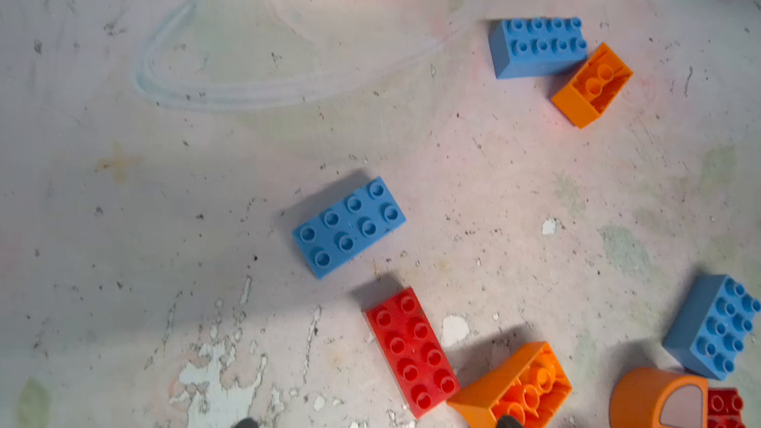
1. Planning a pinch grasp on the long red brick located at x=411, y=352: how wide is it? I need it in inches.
1.2 inches
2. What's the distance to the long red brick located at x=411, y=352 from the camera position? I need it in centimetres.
19.6 centimetres
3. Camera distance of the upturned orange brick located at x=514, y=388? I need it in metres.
0.200 metres
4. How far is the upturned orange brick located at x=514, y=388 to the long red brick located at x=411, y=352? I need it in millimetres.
65 millimetres
